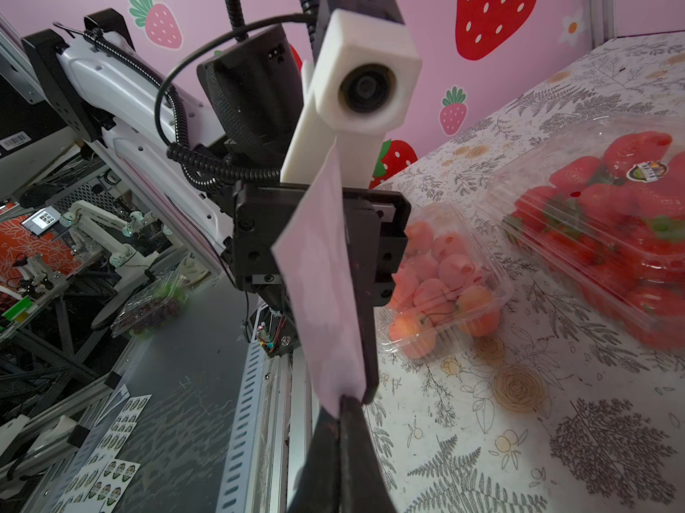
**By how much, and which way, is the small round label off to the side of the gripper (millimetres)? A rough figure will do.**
right 228 millimeters

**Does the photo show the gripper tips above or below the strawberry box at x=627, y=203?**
below

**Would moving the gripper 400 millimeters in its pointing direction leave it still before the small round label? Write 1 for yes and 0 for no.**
0

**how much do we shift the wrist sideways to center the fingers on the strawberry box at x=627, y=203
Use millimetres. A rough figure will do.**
right 232 millimeters

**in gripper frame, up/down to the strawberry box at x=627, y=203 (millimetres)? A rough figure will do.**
up 17 millimeters

